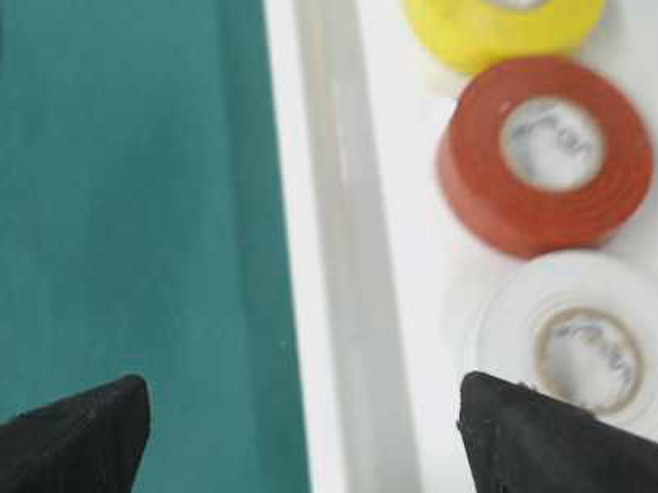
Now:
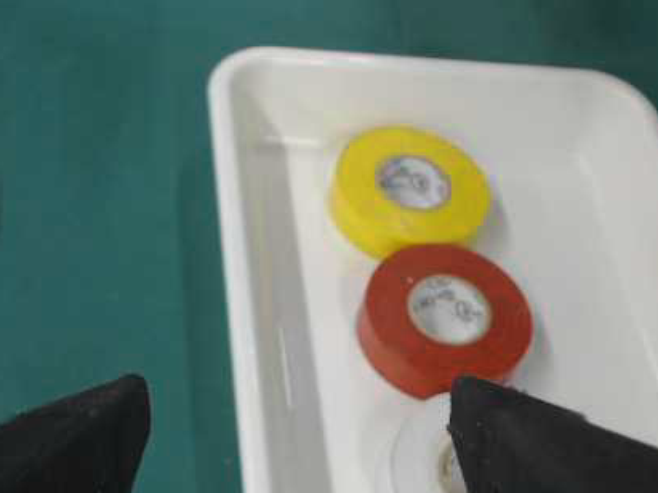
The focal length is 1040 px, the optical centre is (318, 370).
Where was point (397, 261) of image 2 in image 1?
[489, 82]
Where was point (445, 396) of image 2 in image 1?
[549, 260]
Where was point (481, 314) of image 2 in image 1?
[590, 147]
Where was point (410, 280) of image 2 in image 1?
[504, 107]
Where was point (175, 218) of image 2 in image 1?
[214, 28]
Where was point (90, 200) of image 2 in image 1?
[110, 8]
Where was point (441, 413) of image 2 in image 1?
[539, 282]
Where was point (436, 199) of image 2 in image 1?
out of view
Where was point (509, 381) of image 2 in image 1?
[622, 229]
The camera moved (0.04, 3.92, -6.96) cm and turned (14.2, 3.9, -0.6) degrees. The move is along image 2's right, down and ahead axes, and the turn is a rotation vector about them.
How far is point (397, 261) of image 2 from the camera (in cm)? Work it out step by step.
Match in image 1: (489, 82)
Lens distortion: small
With the camera's turn undone = (489, 82) rotated by (-14.2, -3.9, 0.6) degrees = (413, 350)
Disparity in y = 350 - 261 = 89 px
Pixels from centre = 350 - 370 = -20 px
Depth = (focal length * move down - pixels from centre * move ahead) / disparity = (1040 * 3.92 - (-20) * (-6.96)) / 89 = (4076.8 - 139.2) / 89 = 3937.6 / 89 = 44.2 cm
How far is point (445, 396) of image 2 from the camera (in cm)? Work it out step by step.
Match in image 1: (549, 260)
Lens distortion: small
With the camera's turn undone = (549, 260) rotated by (-14.2, -3.9, 0.6) degrees = (476, 521)
Disparity in y = 521 - 396 = 125 px
Pixels from centre = 521 - 370 = 151 px
Depth = (focal length * move down - pixels from centre * move ahead) / disparity = (1040 * 3.92 - 151 * (-6.96)) / 125 = (4076.8 - (-1050.96)) / 125 = 5127.76 / 125 = 41.0 cm
